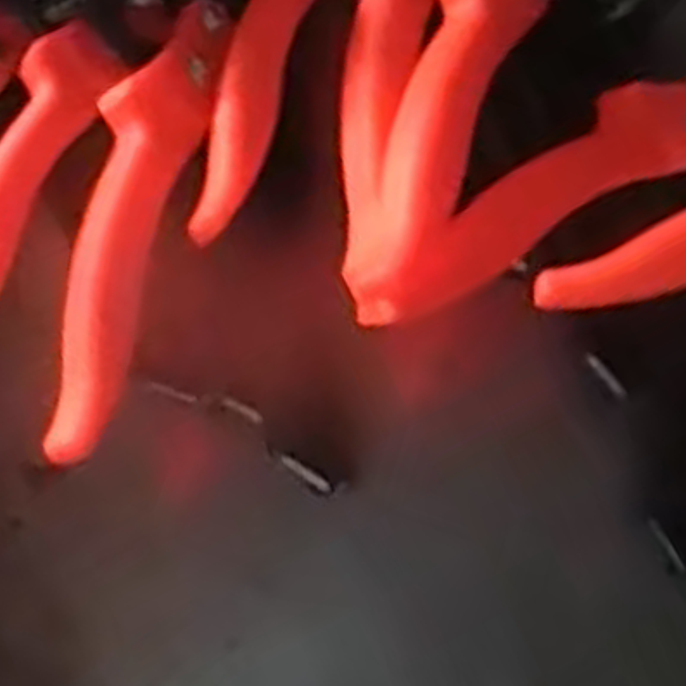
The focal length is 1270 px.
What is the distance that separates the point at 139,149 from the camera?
322 mm

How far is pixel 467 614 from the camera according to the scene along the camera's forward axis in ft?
1.136

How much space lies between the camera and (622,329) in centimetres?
33.9

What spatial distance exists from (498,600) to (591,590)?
25 millimetres

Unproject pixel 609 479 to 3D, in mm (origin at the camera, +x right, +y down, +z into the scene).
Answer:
(70, 36, 340)

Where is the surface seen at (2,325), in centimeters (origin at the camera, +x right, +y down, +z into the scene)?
(-9.5, -0.5, 36.3)

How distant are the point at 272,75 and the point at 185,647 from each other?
0.506 ft

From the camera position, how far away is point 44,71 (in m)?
0.335

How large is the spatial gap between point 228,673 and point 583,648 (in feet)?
0.307

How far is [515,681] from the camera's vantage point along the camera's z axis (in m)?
0.338

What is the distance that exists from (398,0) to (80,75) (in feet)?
0.286

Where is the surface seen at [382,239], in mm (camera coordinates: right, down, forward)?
(9, -24, 288)

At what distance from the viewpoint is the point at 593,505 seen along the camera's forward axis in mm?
341

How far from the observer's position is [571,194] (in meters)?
0.308

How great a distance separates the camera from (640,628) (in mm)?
331

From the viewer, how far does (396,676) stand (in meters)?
0.346

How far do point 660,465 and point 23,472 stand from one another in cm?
17.4
